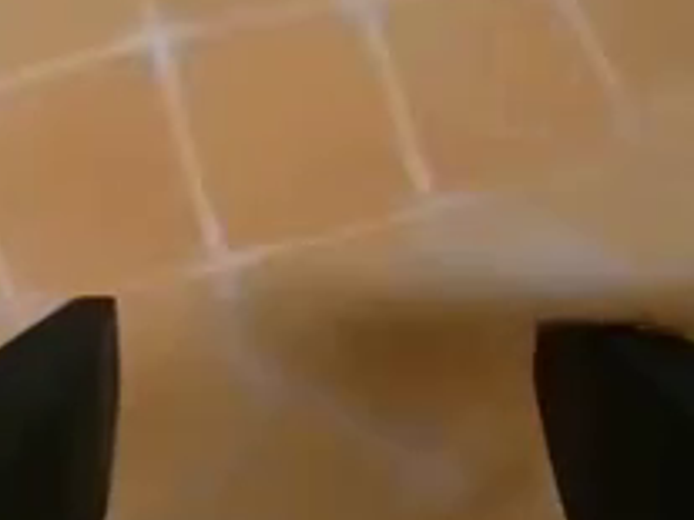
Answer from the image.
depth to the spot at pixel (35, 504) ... 7.5 cm
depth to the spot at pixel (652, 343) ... 9.3 cm
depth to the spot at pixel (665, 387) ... 8.5 cm
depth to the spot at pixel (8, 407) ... 7.6 cm
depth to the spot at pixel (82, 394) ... 8.5 cm
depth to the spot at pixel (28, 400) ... 7.8 cm
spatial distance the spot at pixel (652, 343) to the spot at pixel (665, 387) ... 0.9 cm
